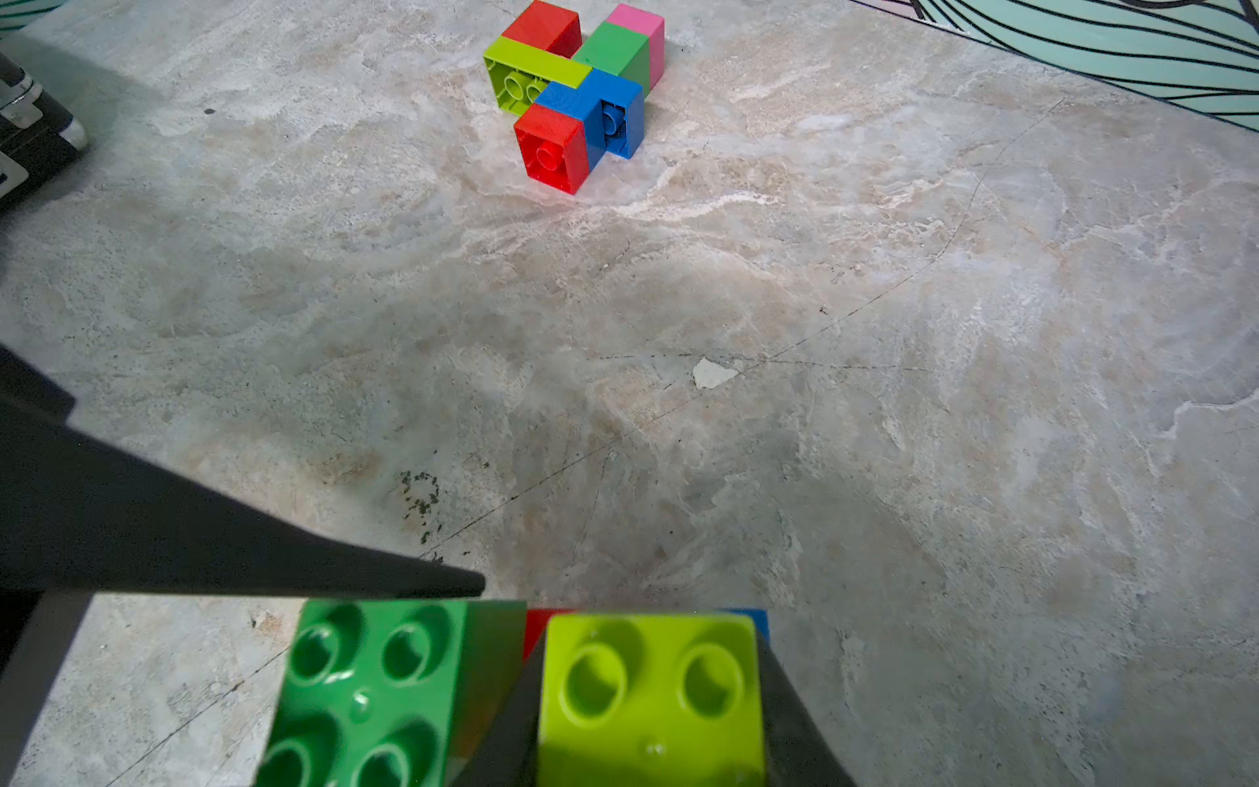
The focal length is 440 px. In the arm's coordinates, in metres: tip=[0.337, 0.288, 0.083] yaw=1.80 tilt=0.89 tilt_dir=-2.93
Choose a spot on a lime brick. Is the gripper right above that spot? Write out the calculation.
Lime brick: pixel (651, 682)
Spot straight below the gripper: (644, 641)
Gap right in the picture ≈ 0.001 m
Gap up in the picture ≈ -0.002 m
Picture right, in the arm's axes = (cos(yaw), sin(yaw)) = (cos(1.80), sin(1.80)) = (-0.227, 0.974)
Picture up, in the arm's axes = (-sin(yaw), cos(yaw)) = (-0.974, -0.227)
Move = gap right × picture right + gap up × picture up = 0.001 × (-0.227, 0.974) + (-0.002) × (-0.974, -0.227) = (0.002, 0.001) m
Goal = tip + move = (0.337, 0.288) + (0.002, 0.001) = (0.339, 0.289) m
Length of the move = √(0.002² + 0.001²) = 0.002 m
Lined up (within 0.02 m)? 0.002 < 0.02, so yes
